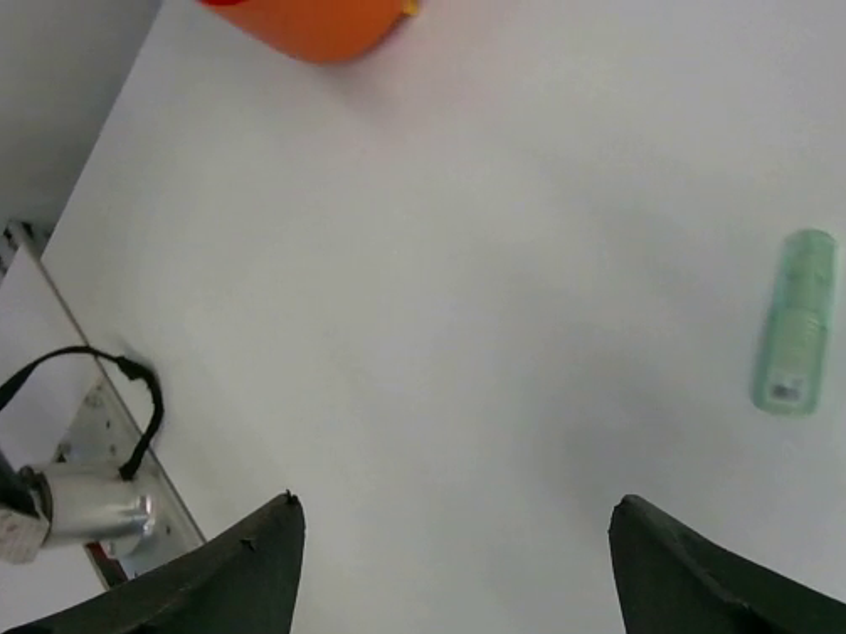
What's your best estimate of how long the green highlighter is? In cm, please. 8.6
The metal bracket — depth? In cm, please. 57.2
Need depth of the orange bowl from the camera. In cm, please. 40.4
